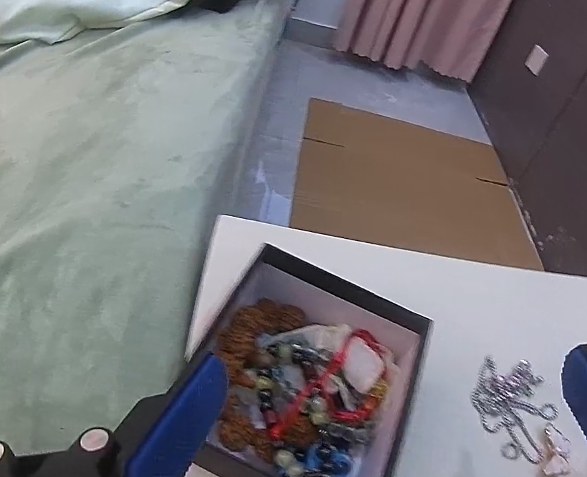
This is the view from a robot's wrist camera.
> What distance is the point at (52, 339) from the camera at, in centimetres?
23.7
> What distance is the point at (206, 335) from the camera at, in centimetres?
19.8
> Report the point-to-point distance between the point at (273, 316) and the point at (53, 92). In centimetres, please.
37.1
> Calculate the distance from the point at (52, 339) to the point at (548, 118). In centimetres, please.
131.8
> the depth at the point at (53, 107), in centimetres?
38.6
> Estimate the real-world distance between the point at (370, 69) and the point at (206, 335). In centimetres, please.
164.5
